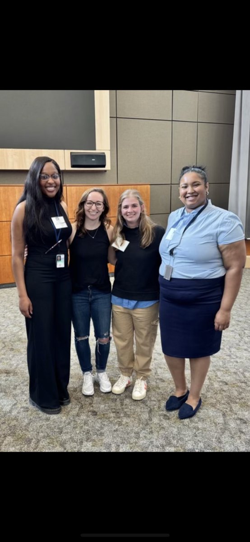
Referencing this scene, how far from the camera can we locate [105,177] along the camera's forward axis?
5293 mm

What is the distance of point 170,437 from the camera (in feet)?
6.01

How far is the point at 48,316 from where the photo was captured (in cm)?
196

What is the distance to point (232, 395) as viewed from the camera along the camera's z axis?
2.27 m

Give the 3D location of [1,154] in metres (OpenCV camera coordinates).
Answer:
(-1.56, -1.46, 4.48)

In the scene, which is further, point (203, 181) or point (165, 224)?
point (165, 224)

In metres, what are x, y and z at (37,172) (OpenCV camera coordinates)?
(-0.45, -0.50, 1.81)

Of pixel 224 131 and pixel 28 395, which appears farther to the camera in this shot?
pixel 224 131

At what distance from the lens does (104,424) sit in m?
1.96

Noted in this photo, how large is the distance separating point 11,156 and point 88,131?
110 centimetres

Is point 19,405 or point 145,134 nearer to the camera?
point 19,405

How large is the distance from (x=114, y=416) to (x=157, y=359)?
2.79ft

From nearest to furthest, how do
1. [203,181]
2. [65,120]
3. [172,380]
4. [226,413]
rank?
[203,181] → [226,413] → [172,380] → [65,120]

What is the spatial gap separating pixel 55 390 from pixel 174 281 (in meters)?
0.95

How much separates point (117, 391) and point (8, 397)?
2.28 ft

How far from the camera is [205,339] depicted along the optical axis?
73.8 inches

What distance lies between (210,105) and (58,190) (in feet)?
15.4

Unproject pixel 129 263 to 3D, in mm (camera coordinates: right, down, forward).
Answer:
(27, -40, 2049)

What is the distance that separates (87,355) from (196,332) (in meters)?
0.77

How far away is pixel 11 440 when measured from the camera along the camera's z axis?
1840 millimetres

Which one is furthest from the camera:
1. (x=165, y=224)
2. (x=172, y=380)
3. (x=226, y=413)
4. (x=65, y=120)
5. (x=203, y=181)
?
(x=165, y=224)

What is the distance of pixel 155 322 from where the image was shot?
7.06 feet

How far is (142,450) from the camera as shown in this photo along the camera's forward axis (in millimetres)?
1730
